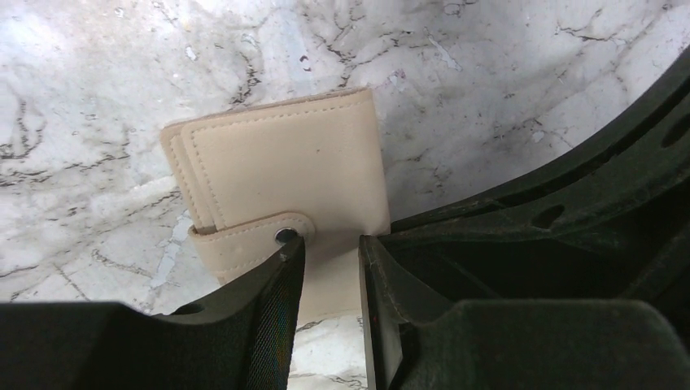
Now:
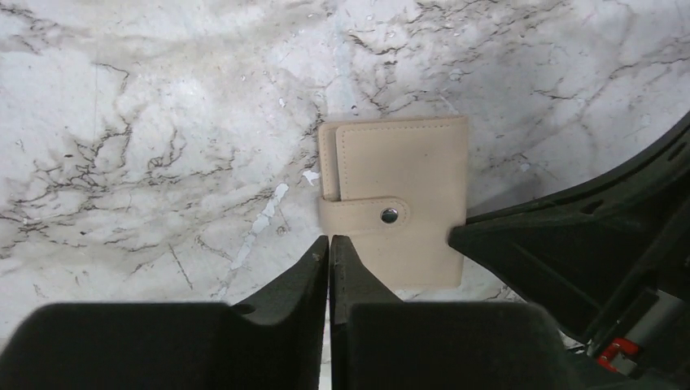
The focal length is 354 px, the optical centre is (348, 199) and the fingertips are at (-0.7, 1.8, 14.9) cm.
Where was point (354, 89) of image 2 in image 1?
[302, 30]
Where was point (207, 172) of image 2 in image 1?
[91, 163]
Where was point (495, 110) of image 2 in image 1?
[505, 59]
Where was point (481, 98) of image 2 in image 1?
[488, 41]
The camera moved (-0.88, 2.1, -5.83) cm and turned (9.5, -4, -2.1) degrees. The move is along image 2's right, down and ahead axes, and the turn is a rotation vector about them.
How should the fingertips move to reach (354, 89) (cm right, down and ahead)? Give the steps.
Same point in image 1: (302, 30)
Lens distortion: small
Corrected for the turn = (302, 30) rotated by (-9.5, 4, 2.1) degrees = (334, 97)
Parallax in x = 334 − 354 = -20 px
Pixels from centre = 334 − 348 = -14 px
Depth = (focal length × move right − pixels from centre × move ahead) / parallax = (354 × (-0.88) − (-14) × (-5.83)) / (-20) = (-311.52 − 81.62) / (-20) = -393.14 / (-20) = 19.7 cm
Right of the camera = (x − centre x) × depth / focal length = (354 − 348) × 19.7 / 354 = 0.3 cm
Down from the camera = (y − centre y) × depth / focal length = (89 − 199) × 19.7 / 354 = -6.1 cm
Offset = (right, down, depth) − fingertips = (0.3, -6.1, 19.7) − (-0.7, 1.8, 14.9) = (1.0, -7.9, 4.8) cm
Would the fingertips close on that exact spot? no
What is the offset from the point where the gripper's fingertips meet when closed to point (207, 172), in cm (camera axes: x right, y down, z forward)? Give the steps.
Same point in image 1: (91, 163)
Lens distortion: small
Corrected for the turn = (91, 163) rotated by (-9.5, 4, 2.1) degrees = (128, 214)
Parallax in x = 128 − 207 = -79 px
Pixels from centre = 128 − 348 = -220 px
Depth = (focal length × move right − pixels from centre × move ahead) / parallax = (354 × (-0.88) − (-220) × (-5.83)) / (-79) = (-311.52 − 1282.6) / (-79) = -1594.12 / (-79) = 20.2 cm
Right of the camera = (x − centre x) × depth / focal length = (207 − 348) × 20.2 / 354 = -8.0 cm
Down from the camera = (y − centre y) × depth / focal length = (172 − 199) × 20.2 / 354 = -1.5 cm
Offset = (right, down, depth) − fingertips = (-8.0, -1.5, 20.2) − (-0.7, 1.8, 14.9) = (-7.3, -3.3, 5.3) cm
Would the fingertips close on that exact spot? no
